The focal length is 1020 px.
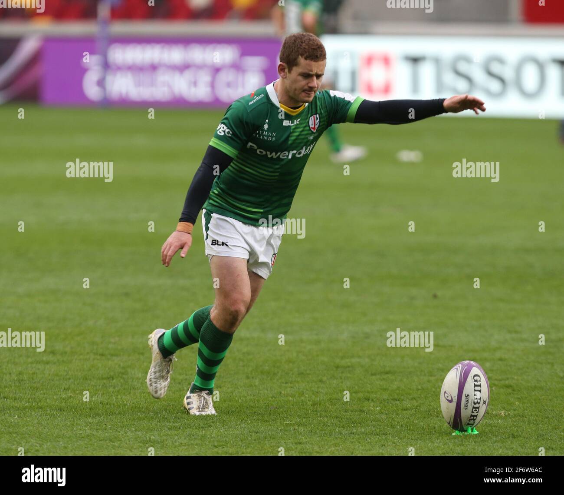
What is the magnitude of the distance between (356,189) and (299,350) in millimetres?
7320

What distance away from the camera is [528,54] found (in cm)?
2145

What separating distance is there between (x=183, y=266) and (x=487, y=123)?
14.5 m

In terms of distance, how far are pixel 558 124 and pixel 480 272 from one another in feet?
46.9

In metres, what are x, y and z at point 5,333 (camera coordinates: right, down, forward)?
(-1.90, 0.59, 7.05)

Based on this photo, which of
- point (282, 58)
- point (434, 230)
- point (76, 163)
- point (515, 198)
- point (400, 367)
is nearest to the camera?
point (282, 58)

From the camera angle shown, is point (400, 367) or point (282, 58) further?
point (400, 367)

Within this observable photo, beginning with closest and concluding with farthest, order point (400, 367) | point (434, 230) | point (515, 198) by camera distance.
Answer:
point (400, 367), point (434, 230), point (515, 198)

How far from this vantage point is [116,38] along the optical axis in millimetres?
25094

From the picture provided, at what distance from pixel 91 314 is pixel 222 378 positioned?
74.2 inches

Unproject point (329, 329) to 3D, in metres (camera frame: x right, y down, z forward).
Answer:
(0.34, 0.59, 7.39)

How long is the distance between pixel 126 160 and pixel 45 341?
9970 millimetres

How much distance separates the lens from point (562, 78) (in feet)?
69.4

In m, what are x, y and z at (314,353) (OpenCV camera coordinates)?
(0.22, 0.70, 6.75)

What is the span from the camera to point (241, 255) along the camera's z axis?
5285mm

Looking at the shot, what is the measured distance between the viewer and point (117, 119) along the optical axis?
912 inches

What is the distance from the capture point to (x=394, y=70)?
21875mm

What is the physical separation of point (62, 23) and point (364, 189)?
16.2m

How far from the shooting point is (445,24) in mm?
23484

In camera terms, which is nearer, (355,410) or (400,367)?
(355,410)

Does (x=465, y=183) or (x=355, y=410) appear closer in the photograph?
(x=355, y=410)

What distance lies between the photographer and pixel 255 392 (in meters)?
5.83

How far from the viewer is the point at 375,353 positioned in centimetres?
679
